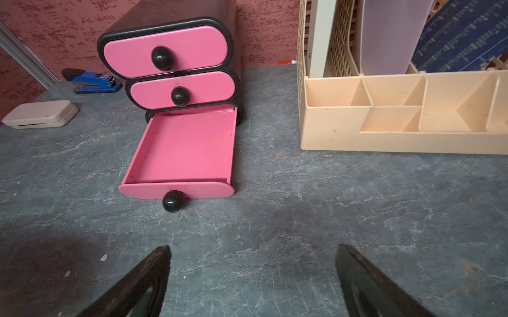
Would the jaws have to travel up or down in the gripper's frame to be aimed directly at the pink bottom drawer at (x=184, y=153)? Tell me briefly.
Move down.
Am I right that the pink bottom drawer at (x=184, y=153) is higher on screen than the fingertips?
Yes.
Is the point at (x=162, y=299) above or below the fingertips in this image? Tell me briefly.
In the image, the point at (x=162, y=299) is below the fingertips.
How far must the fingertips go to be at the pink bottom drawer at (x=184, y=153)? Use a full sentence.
Measured from the fingertips, the pink bottom drawer at (x=184, y=153) is 0.275 m away.
